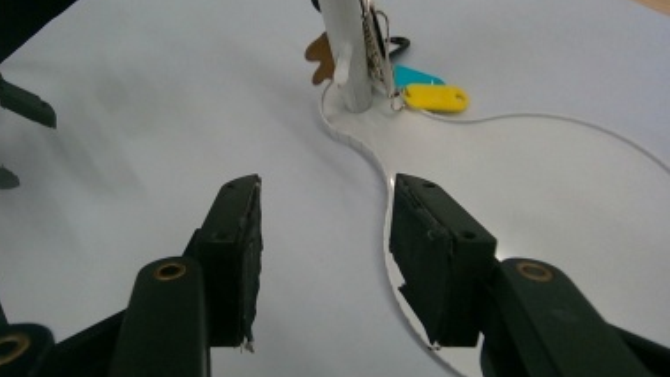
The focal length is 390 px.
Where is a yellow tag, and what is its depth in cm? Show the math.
Position in the image: (442, 100)
Edge pixels: (405, 96), (466, 100)
Apparent size = sqrt((466 - 405)^2 + (100 - 96)^2) = 61 px
Actual size: about 4.4 cm
Depth = focal length * actual size / apparent size = 390 * 4.4 / 61 = 28.1 cm
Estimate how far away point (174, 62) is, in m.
0.360
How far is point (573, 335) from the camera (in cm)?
5.3
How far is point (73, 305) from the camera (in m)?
0.300
